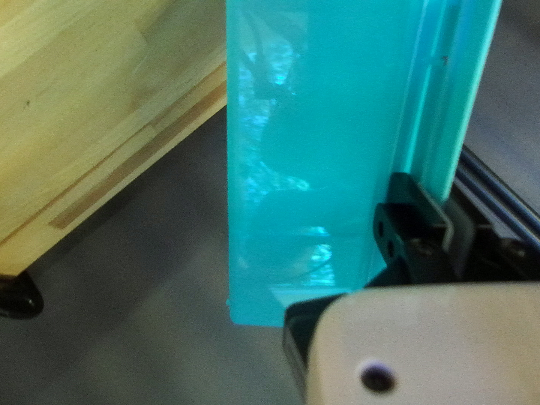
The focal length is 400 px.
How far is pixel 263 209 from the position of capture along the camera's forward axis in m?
0.163

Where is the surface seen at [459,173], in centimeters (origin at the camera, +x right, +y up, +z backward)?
(28.9, 4.4, -60.4)

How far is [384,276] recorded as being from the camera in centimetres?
11.1

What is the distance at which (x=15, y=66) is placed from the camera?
255 mm

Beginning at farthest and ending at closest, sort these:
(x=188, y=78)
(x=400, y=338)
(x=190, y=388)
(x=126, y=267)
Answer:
1. (x=126, y=267)
2. (x=190, y=388)
3. (x=188, y=78)
4. (x=400, y=338)

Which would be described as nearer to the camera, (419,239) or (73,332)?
(419,239)

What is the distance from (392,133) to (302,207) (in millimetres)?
46

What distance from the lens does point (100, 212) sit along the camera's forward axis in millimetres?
616

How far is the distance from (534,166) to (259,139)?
1.944ft

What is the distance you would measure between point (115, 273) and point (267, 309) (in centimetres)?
47.6

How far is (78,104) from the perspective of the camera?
31.5 centimetres

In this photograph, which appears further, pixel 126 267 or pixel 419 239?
pixel 126 267

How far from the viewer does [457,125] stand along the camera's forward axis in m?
0.125

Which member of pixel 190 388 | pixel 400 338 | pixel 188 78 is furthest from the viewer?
pixel 190 388

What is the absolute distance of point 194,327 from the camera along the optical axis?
0.573 metres

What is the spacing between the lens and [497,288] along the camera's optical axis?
0.081m

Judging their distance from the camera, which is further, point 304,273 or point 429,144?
point 304,273

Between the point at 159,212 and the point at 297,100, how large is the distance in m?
0.503

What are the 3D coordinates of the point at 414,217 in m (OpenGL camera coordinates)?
(0.049, -0.005, -0.134)

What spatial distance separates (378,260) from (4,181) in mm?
308

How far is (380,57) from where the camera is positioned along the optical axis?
0.460 feet

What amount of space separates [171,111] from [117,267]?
299 millimetres

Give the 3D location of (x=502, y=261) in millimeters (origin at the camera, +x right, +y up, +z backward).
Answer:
(65, -17, -112)
